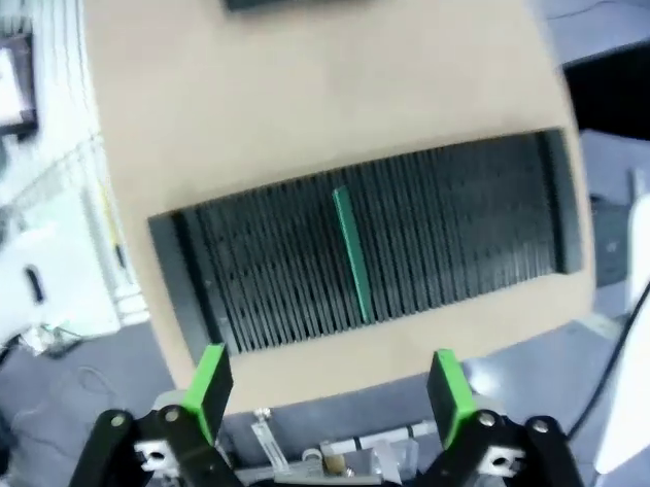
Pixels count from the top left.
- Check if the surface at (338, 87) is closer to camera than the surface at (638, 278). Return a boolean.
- true
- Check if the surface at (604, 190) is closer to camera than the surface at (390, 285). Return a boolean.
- false
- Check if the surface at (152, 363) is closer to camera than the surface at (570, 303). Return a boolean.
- false
